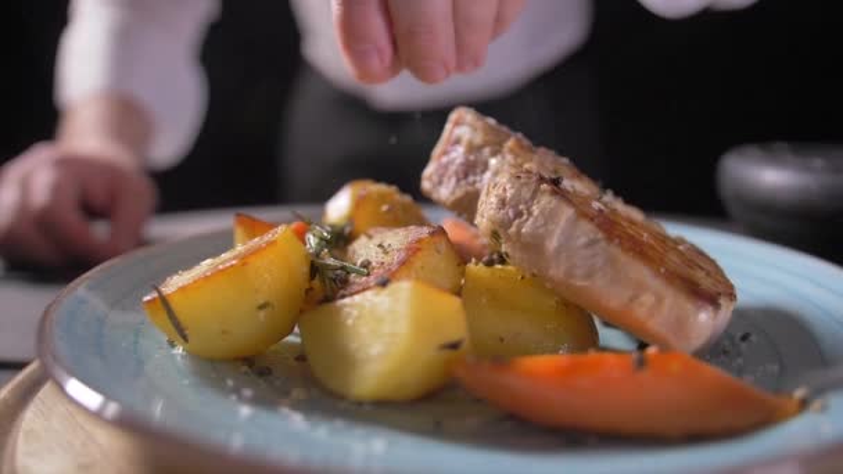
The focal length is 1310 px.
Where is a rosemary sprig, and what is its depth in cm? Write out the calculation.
Pixel: (171, 315)
Opposite edges: (154, 284), (187, 343)
Size in the image = √((187 − 154)² + (343 − 284)²) = 68 px
Real size ≈ 1.9 cm
Distance = focal length × real size ÷ size in the image = 1310 × 1.9 ÷ 68 = 36.6 cm
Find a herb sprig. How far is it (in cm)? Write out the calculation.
Pixel: (326, 255)
Opposite edges: (298, 212), (340, 287)
Size in the image = √((340 − 298)² + (287 − 212)²) = 86 px
Real size ≈ 2.6 cm
Distance = focal length × real size ÷ size in the image = 1310 × 2.6 ÷ 86 = 39.6 cm
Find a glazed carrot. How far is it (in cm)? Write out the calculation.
Pixel: (624, 392)
Opposite edges: (458, 379), (799, 409)
Size in the image = √((799 − 458)² + (409 − 379)²) = 342 px
Real size ≈ 8.4 cm
Distance = focal length × real size ÷ size in the image = 1310 × 8.4 ÷ 342 = 32.2 cm
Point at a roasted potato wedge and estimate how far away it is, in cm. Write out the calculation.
Pixel: (386, 341)
Opposite edges: (305, 352), (466, 329)
Size in the image = √((466 − 305)² + (352 − 329)²) = 163 px
Real size ≈ 4.3 cm
Distance = focal length × real size ÷ size in the image = 1310 × 4.3 ÷ 163 = 34.6 cm
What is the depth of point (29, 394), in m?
0.401
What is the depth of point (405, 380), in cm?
34.4
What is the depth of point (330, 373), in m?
0.354
